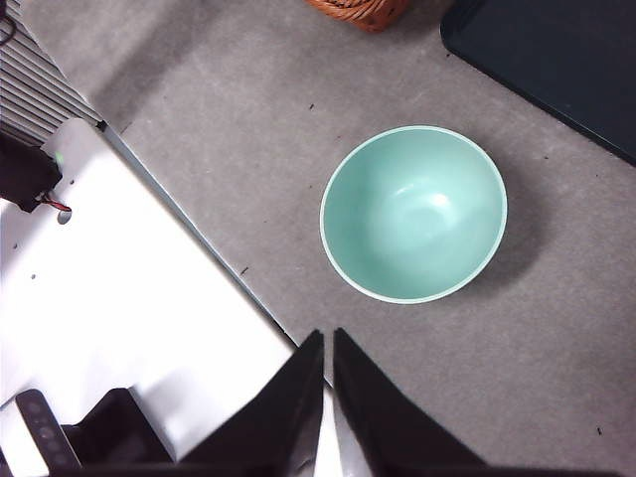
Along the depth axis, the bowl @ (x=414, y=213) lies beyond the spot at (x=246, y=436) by 0.26 m.
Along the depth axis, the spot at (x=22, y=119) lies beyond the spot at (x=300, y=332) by 1.16 m.
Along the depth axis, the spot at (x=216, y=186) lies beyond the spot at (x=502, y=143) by 0.08 m.
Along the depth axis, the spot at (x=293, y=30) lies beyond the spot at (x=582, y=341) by 0.15 m.
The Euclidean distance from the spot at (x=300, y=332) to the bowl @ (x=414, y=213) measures 0.13 m.
